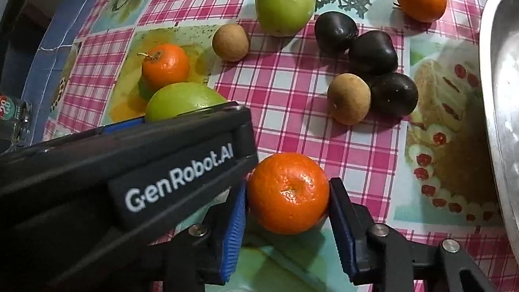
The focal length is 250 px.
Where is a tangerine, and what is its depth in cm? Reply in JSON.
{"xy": [289, 193], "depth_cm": 10.1}
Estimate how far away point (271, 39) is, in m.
0.163
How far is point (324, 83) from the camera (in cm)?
14.5
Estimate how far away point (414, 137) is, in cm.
12.4
